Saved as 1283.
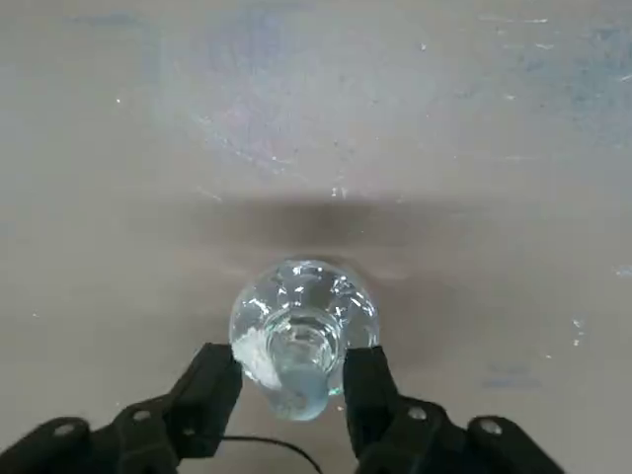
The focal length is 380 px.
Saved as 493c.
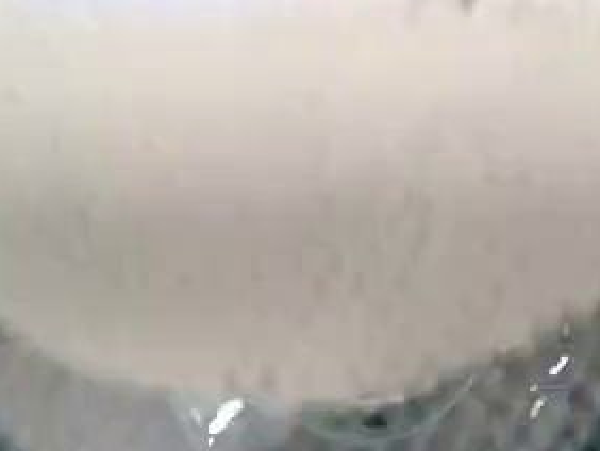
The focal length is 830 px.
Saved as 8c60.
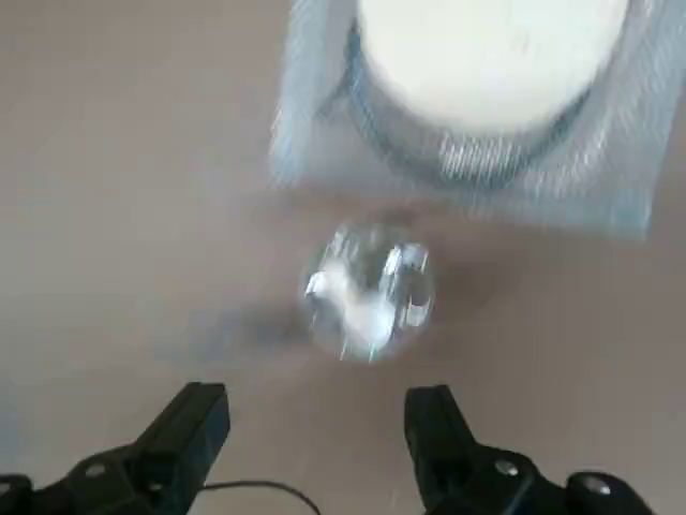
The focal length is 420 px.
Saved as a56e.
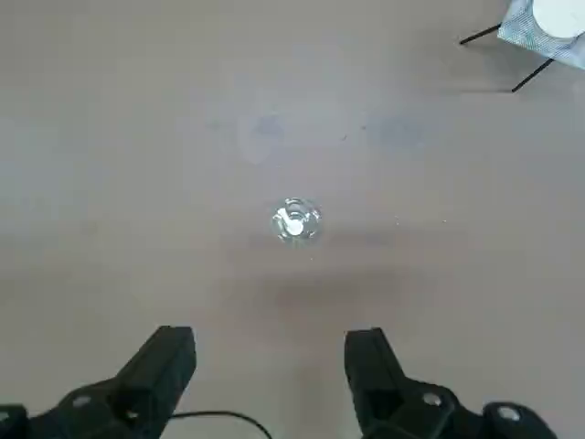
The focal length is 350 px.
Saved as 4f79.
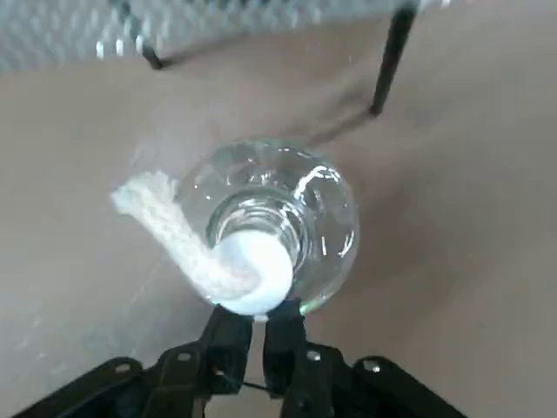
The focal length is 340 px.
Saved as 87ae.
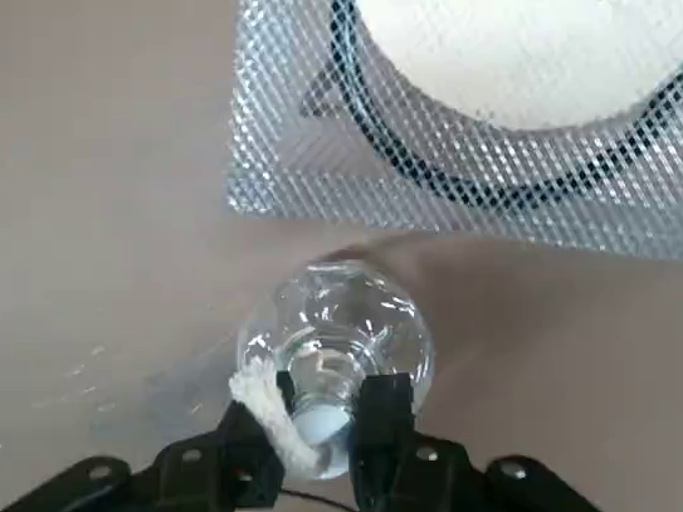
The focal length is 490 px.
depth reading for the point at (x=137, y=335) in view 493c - 3.1 inches
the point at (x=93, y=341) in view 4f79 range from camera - 7.9 inches
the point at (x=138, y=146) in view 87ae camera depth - 9.6 inches
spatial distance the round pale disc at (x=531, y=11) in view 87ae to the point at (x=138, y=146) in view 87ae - 7.8 inches
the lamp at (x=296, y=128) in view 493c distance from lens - 3.0 inches
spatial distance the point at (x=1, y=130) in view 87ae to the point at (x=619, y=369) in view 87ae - 13.2 inches
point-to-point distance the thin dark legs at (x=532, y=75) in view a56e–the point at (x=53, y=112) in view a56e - 30.3 inches
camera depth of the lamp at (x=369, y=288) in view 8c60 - 11.0 inches
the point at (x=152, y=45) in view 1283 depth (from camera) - 8.3 inches
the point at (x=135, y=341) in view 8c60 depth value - 11.7 inches
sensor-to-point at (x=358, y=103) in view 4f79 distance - 6.8 inches
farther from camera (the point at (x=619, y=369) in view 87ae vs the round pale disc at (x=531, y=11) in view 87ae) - the point at (x=619, y=369) in view 87ae
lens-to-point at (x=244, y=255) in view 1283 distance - 9.2 inches
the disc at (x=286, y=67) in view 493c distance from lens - 3.0 inches
